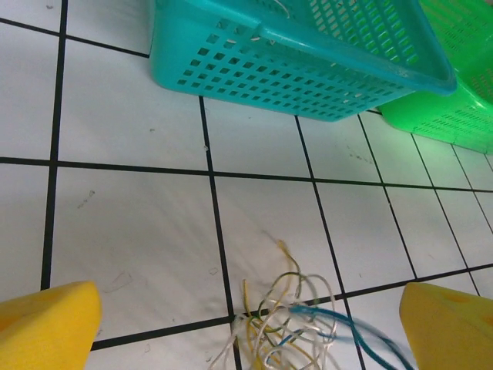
Q: in the end effector's frame, how should the end effector translate to align with the teal basket @ (309, 73) in centimeters? Reply in plain English.

4.3 cm to the right and 4.9 cm up in the gripper's own frame.

How far should you strafe to line up with the green basket @ (457, 119) in centimeters? Tell me briefly.

About 24.1 cm to the right.

how far forward along the gripper's axis is the teal basket @ (309, 73) relative to the finger tips
(Unit: centimeters) Answer in a sentence.

That'd be 15.9 cm.

How far is the green basket @ (457, 119) from where the picture was taken in centimeters? Tell me briefly.

About 34.5 cm from the camera.

